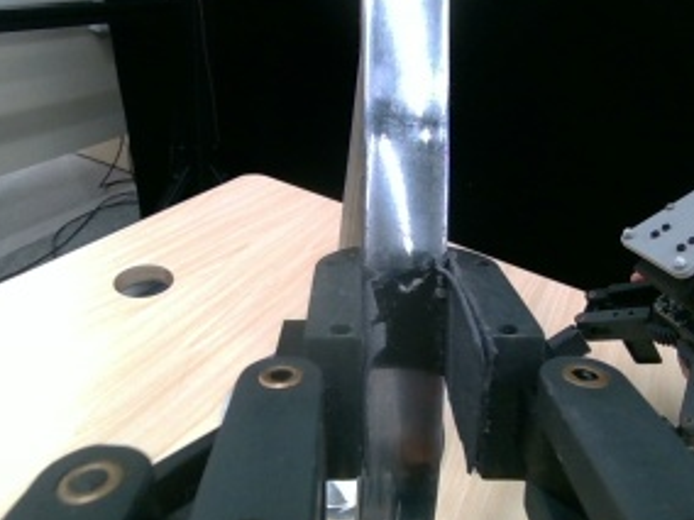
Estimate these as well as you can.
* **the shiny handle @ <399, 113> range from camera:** 10.7 centimeters
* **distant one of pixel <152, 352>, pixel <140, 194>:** Pixel <140, 194>
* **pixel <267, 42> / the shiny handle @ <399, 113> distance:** 125.0 centimeters
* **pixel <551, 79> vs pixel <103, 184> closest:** Pixel <551, 79>
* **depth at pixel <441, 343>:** 9.9 centimeters
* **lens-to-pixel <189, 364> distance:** 38.9 centimeters
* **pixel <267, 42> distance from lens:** 124.4 centimeters
